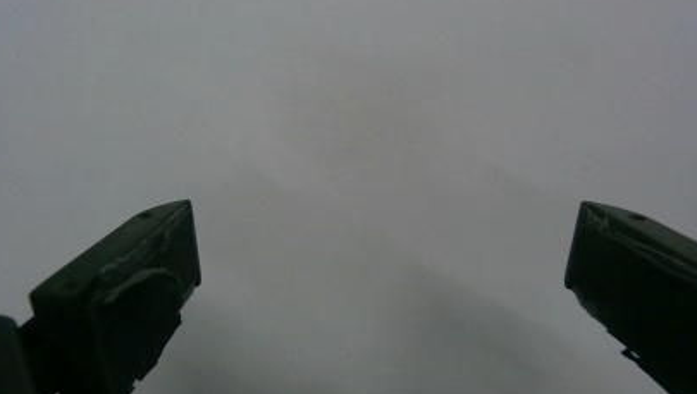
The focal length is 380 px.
### camera to point (x=312, y=281) distance pls
1. 82 mm
2. 147 mm
2

### farther from camera: point (x=522, y=386) than point (x=524, y=153)?
1. No
2. Yes
1

### How far is point (x=18, y=124) from me, looking through this camera?
1. 97 mm
2. 174 mm
3. 30 mm
4. 54 mm
2

### What is the depth value of point (x=673, y=97)?
1. 71 mm
2. 109 mm
3. 258 mm
4. 168 mm
4

### does point (x=243, y=160) sit further than 70 mm away from the lens
1. Yes
2. No
1

### Point (x=625, y=23) is how far from the camera?
1. 98 mm
2. 182 mm
2

### Point (x=524, y=153) and point (x=522, y=386): distance?
1. 424 mm
2. 92 mm
3. 198 mm
4. 43 mm
2

